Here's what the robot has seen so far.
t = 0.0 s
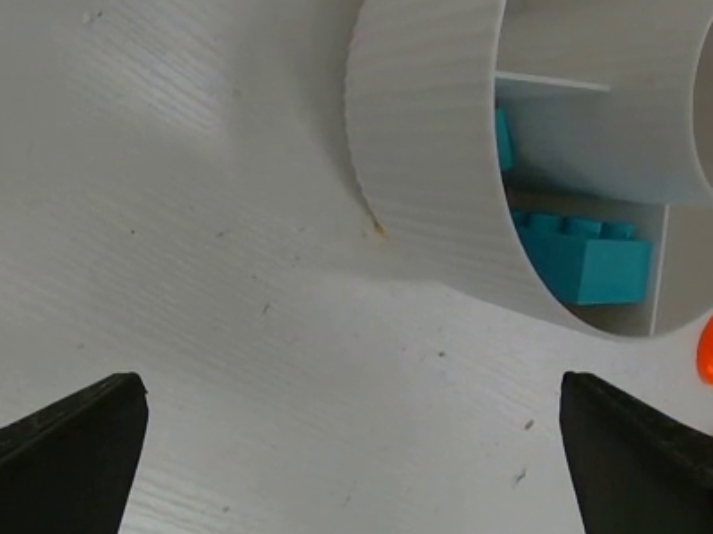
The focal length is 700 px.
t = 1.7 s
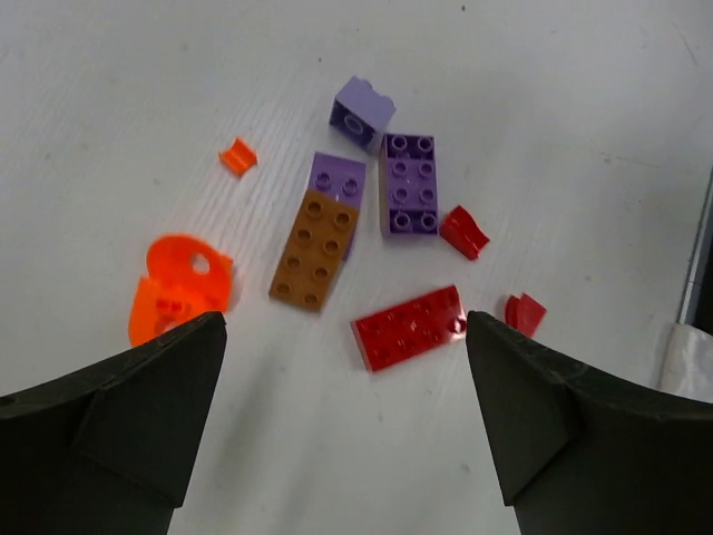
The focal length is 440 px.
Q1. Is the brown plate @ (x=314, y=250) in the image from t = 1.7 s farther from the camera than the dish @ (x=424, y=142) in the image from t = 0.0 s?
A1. yep

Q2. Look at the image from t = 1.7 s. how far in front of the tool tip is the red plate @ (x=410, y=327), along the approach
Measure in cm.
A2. 5.1 centimetres

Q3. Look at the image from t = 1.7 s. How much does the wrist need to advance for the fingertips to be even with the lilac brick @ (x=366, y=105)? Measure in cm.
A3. 15.0 centimetres

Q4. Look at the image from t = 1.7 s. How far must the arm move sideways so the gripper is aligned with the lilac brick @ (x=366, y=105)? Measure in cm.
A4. right by 1.0 centimetres

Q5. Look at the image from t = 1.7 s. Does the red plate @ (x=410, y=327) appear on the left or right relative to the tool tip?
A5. right

